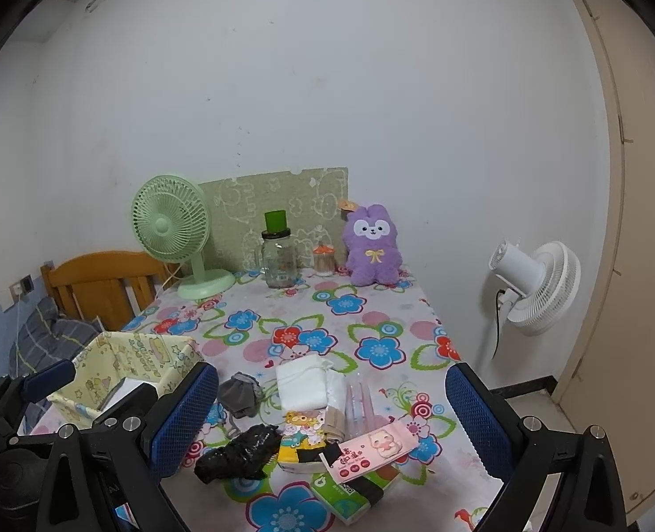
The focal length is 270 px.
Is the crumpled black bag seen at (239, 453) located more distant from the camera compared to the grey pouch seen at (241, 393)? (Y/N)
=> N
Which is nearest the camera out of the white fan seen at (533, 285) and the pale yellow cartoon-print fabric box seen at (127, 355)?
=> the pale yellow cartoon-print fabric box
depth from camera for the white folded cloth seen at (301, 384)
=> 32.1 centimetres
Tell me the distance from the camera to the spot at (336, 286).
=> 65.6 centimetres
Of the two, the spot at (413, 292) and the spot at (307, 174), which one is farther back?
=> the spot at (307, 174)
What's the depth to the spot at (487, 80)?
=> 57.4 centimetres
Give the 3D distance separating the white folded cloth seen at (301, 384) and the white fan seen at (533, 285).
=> 65.0 centimetres
